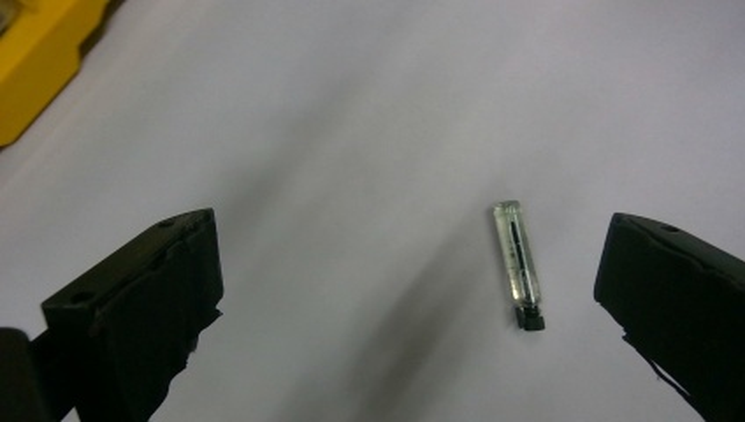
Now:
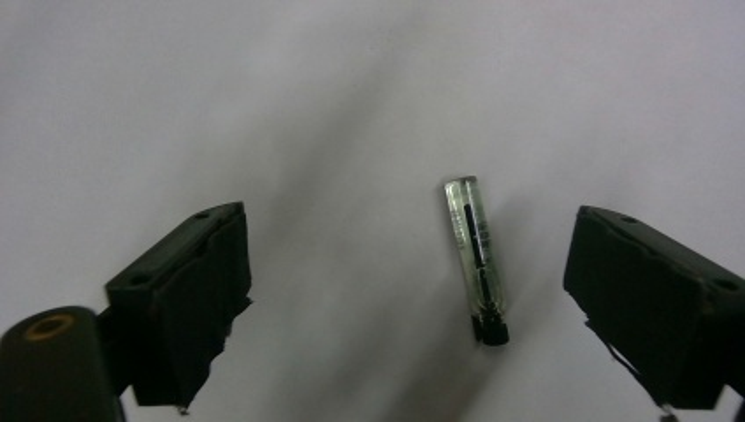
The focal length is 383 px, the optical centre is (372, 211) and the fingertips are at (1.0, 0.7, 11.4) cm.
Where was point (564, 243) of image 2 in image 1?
[598, 252]
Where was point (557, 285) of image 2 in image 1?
[589, 294]
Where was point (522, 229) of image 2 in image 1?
[559, 237]
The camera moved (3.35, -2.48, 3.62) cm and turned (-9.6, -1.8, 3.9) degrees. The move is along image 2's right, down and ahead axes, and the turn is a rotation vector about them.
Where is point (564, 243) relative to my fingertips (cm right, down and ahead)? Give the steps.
Match in image 1: (598, 252)
Lens distortion: small
With the camera's turn undone = (598, 252) rotated by (9.6, 1.8, -3.9) degrees = (615, 172)
Shift in y = 172 - 243 = -71 px
Pixels from centre = 172 - 211 = -39 px
Depth = (focal length * move down - pixels from centre * move ahead) / shift = (383 * (-2.48) - (-39) * 3.62) / (-71) = (-949.84 - (-141.18)) / (-71) = -808.66 / (-71) = 11.4 cm
Right of the camera = (x - centre x) * depth / focal length = (564 - 372) * 11.4 / 383 = 5.7 cm
Down from the camera = (y - centre y) * depth / focal length = (243 - 211) * 11.4 / 383 = 1.0 cm
From the fingertips = (right, down, depth) - fingertips = (5.7, 1.0, 11.4) - (1.0, 0.7, 11.4) = (4.7, 0.3, 0.0) cm
If I closed now, would that point be between the fingertips? maybe
